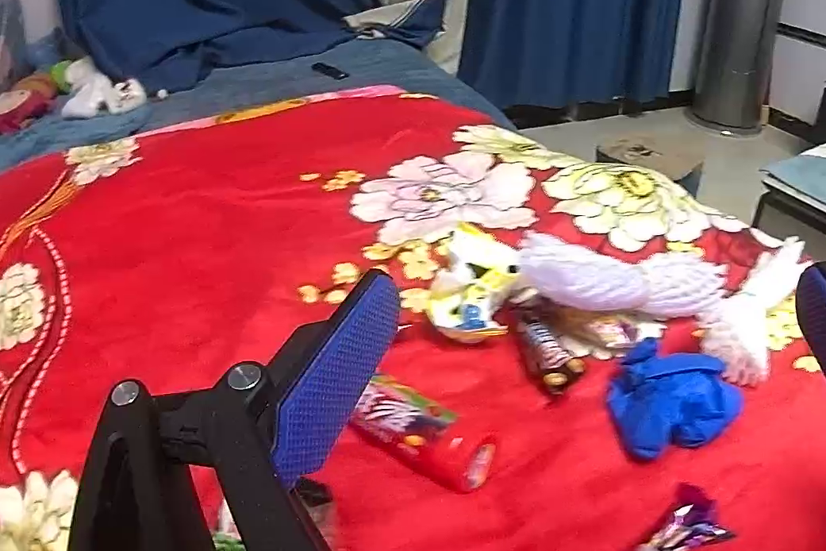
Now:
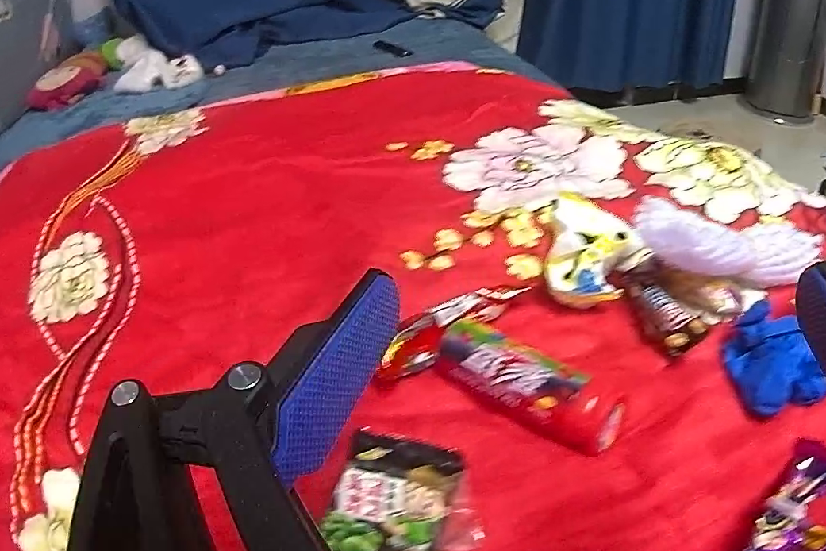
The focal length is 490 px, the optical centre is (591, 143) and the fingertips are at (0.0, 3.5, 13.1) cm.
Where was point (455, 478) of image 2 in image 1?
[322, 509]
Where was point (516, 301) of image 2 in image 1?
[402, 336]
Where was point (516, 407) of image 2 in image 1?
[389, 443]
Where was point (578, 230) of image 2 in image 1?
[473, 262]
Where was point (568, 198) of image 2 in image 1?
[465, 230]
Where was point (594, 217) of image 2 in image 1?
[489, 249]
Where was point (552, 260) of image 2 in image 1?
[438, 295]
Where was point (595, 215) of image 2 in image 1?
[491, 247]
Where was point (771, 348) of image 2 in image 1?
[653, 388]
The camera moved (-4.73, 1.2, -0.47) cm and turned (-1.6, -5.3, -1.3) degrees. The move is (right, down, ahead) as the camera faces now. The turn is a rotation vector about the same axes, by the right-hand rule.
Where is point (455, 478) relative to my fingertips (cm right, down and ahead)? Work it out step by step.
Same point in image 1: (322, 509)
Lens distortion: too large to triangulate
Depth by eye ≈ 15.4 cm
Right of the camera ≈ -5.4 cm
Down from the camera ≈ 13.2 cm
From the fingertips = (right, down, depth) − fingertips = (-5.4, 13.2, 15.4) − (0.0, 3.5, 13.1) = (-5.4, 9.7, 2.3) cm
If I closed now, would that point be between the fingertips? no
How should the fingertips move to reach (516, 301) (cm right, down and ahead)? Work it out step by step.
Same point in image 1: (402, 336)
Lens distortion: too large to triangulate
Depth by eye ≈ 28.8 cm
Right of the camera ≈ -4.6 cm
Down from the camera ≈ 9.7 cm
From the fingertips = (right, down, depth) − fingertips = (-4.6, 9.7, 28.8) − (0.0, 3.5, 13.1) = (-4.6, 6.2, 15.7) cm
If I closed now, would that point be between the fingertips? no
